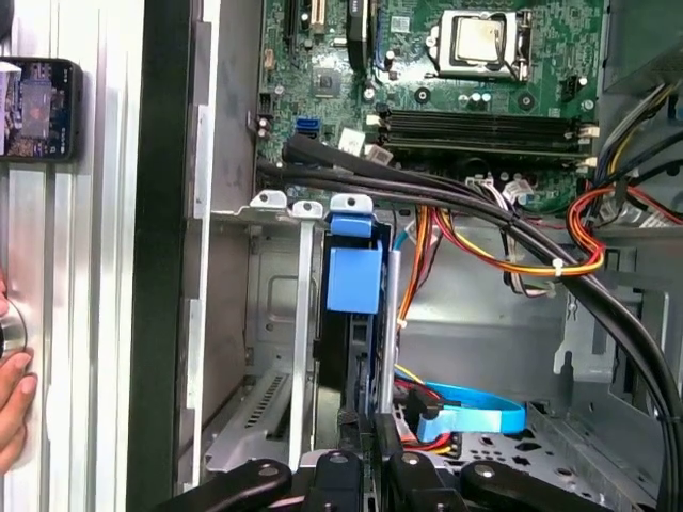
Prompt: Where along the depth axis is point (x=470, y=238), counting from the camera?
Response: Depth: 0.322 meters.

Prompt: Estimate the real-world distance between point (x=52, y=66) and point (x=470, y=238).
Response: About 0.346 meters apart.

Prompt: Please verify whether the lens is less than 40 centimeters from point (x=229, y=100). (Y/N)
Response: Y

